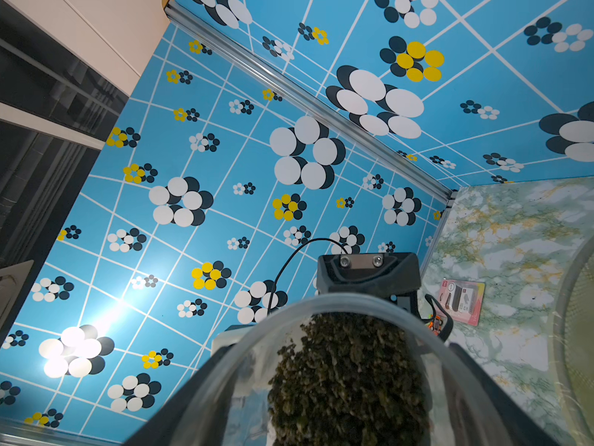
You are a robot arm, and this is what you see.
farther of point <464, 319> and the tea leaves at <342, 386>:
Point <464, 319>
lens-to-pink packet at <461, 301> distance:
576 mm
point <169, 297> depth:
759 mm
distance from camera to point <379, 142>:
757 mm
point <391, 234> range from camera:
827 mm
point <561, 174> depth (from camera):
458 mm
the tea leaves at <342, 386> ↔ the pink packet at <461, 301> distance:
637 mm
